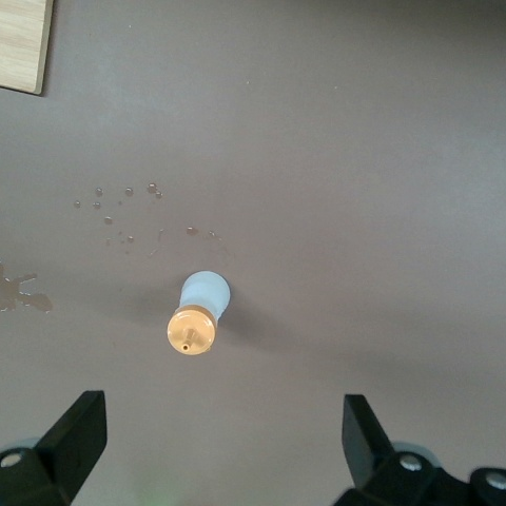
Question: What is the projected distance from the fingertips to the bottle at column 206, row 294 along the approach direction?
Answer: Close to 35.4 cm.

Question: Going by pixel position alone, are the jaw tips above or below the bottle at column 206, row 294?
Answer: The jaw tips appear below the bottle at column 206, row 294 in the image.

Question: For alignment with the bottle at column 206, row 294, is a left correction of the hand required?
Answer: yes

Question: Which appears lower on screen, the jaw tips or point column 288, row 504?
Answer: Point column 288, row 504 is lower in the photo.

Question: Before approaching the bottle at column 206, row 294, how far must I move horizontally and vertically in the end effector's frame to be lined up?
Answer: You'd move 4.7 cm left and 3.2 cm down.

